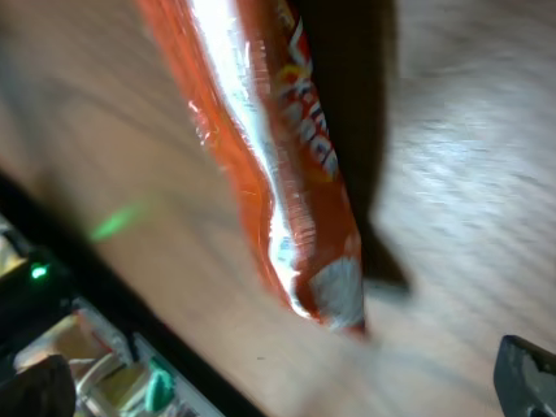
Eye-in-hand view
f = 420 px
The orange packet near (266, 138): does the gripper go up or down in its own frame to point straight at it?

up

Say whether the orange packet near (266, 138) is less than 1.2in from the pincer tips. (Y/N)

N

